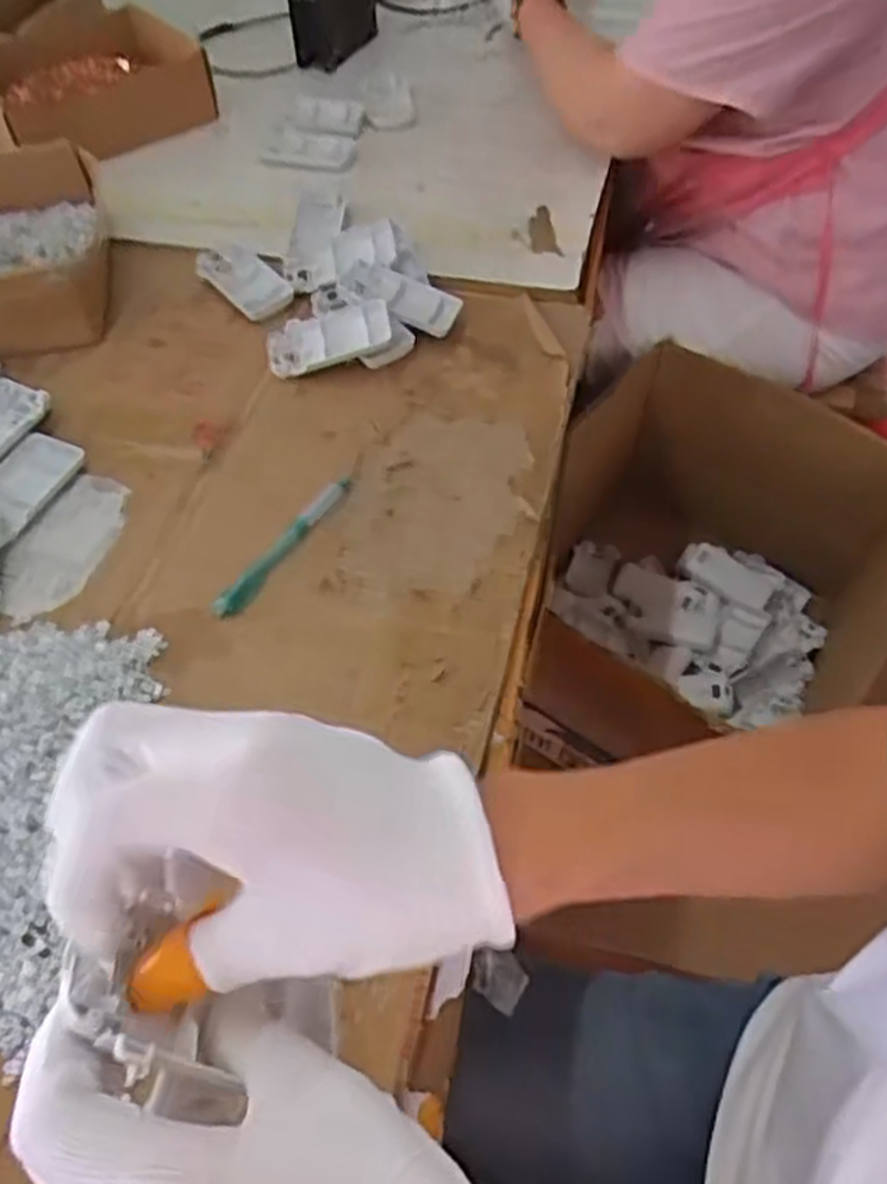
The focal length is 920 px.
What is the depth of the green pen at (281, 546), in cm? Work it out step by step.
Edge pixels: (350, 478), (217, 617)
True size parallel to the image plane ≈ 12.4 cm
Size in the image = sqrt((350 - 217)^2 + (617 - 478)^2) = 192 px
Depth = focal length * true size / size in the image = 920 * 12.4 / 192 = 59.4 cm
